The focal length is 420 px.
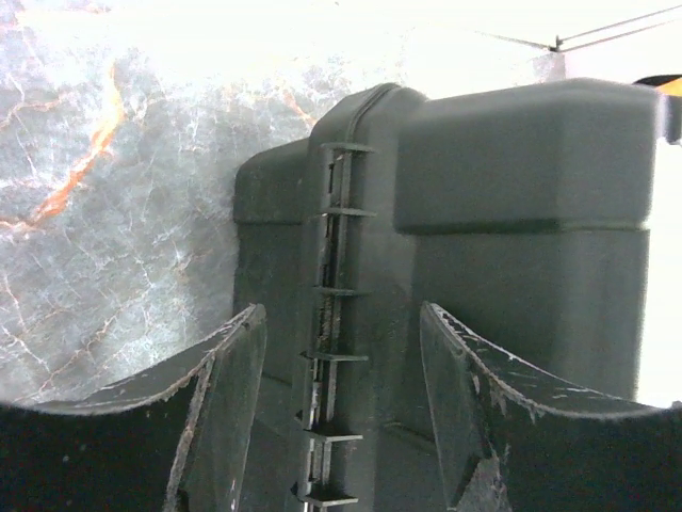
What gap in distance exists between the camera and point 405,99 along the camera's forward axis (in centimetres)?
16.0

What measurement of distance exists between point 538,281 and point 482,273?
17 millimetres

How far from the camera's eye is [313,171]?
0.160 m

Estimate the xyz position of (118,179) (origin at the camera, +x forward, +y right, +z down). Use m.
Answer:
(0.205, -0.113, -0.038)

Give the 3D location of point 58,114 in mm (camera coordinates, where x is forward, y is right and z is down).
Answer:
(185, -130, -64)

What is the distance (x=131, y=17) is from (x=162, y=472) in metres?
0.221

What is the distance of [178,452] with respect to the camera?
0.071 meters

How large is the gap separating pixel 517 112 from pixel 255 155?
0.169 metres

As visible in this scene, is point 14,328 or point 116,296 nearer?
point 14,328

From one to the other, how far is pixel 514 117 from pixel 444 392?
0.284 feet

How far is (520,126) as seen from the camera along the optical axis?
0.129m

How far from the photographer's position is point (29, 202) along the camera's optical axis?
17.9 cm

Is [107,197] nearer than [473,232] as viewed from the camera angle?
No

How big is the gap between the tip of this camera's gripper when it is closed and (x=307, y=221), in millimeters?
38

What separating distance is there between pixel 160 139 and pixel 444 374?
190mm

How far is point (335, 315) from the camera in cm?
15.4

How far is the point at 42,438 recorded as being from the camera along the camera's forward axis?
4.4cm

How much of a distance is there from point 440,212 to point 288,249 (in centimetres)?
8.3

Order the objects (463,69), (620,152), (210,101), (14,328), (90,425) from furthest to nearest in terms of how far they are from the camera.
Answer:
(463,69), (210,101), (14,328), (620,152), (90,425)

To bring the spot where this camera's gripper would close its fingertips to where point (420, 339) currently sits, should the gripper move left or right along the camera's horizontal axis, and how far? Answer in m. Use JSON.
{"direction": "right", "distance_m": 0.027}

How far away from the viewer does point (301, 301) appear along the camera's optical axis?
0.528 ft

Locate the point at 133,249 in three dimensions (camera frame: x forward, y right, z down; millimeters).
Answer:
(212, -109, -4)

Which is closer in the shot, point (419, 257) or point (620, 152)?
point (620, 152)

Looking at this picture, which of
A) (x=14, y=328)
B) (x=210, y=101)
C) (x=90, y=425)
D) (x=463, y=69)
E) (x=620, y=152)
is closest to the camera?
(x=90, y=425)

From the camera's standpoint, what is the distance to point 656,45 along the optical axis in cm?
67.0

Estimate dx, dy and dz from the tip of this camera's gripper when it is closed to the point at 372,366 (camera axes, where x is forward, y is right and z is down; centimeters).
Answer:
(0.5, 1.1, 2.1)

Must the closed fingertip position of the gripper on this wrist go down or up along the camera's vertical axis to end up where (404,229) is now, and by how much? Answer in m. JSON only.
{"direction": "up", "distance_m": 0.029}
